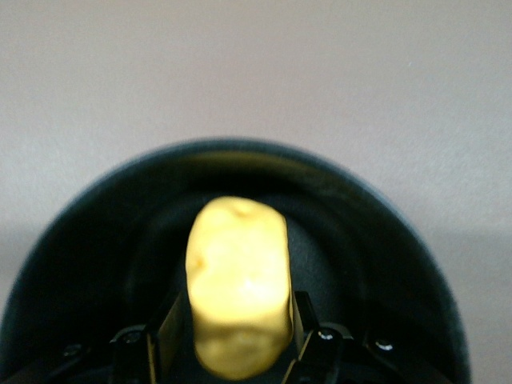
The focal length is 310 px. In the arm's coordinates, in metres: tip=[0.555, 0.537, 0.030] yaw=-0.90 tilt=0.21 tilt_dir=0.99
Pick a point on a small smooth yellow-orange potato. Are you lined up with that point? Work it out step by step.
Small smooth yellow-orange potato: at (238, 282)
Going straight down, the gripper lands at: (237, 305)
Error right in the image ≈ 0.005 m
Error up in the image ≈ 0.019 m
Image right, in the arm's axes = (cos(yaw), sin(yaw)) = (cos(-0.90), sin(-0.90)) = (0.622, -0.783)
Image up, in the arm's axes = (-sin(yaw), cos(yaw)) = (0.783, 0.622)
Move = error right × image right + error up × image up = 0.005 × (0.622, -0.783) + 0.019 × (0.783, 0.622) = (0.018, 0.008) m
Target = tip + move = (0.555, 0.537) + (0.018, 0.008) = (0.573, 0.545) m
Length of the move = √(0.018² + 0.008²) = 0.01970 m
Lined up (within 0.02 m)? 0.01970 < 0.02, so yes
